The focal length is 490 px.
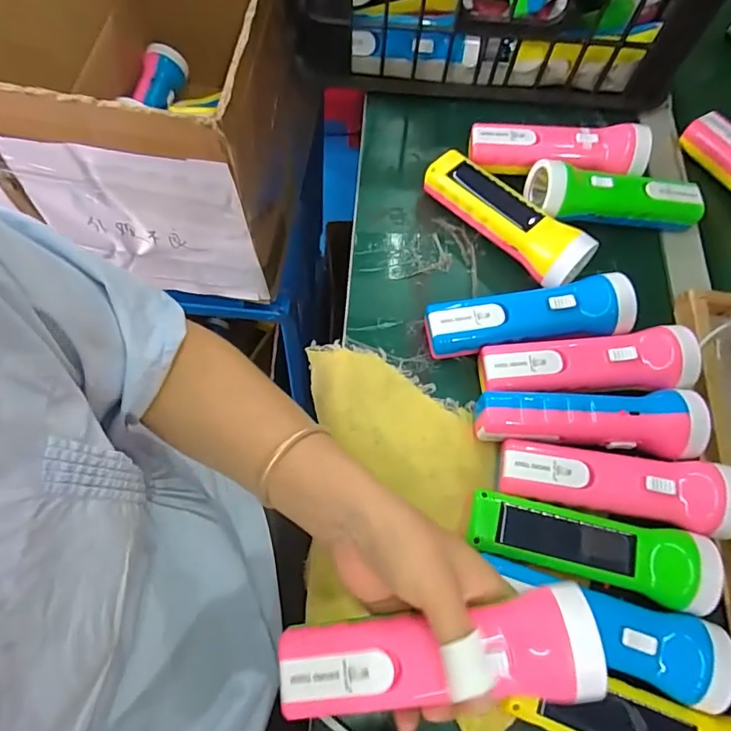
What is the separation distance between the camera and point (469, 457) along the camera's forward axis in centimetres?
37.3

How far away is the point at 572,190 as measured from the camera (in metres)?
0.43

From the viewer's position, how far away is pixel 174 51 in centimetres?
64.5

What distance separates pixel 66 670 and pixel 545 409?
1.030 ft

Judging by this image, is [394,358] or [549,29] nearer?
[394,358]

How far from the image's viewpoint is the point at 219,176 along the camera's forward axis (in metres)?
0.42

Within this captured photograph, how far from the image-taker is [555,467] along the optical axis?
13.32 inches

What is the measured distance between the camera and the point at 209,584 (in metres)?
0.39

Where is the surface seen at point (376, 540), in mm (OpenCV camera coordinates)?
(6, 92, 253)

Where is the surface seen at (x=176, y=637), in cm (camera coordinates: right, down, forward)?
(-14.6, 21.0, 37.5)

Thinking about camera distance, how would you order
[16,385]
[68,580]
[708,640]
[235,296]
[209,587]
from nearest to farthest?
1. [16,385]
2. [68,580]
3. [708,640]
4. [209,587]
5. [235,296]

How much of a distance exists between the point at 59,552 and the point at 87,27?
590mm

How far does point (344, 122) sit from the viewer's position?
4.148ft

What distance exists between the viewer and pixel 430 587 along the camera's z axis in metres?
0.23

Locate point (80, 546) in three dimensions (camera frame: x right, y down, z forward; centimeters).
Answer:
(-13.9, 8.9, 24.0)

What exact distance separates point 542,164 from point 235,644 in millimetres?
487

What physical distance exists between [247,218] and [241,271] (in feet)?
0.29

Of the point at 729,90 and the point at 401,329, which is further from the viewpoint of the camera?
the point at 729,90

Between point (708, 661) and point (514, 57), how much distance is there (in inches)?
20.66

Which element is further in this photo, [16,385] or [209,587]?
[209,587]

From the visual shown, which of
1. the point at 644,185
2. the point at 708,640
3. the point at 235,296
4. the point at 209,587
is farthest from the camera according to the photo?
the point at 235,296

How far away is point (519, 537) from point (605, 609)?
0.226ft

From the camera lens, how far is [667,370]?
36.5cm
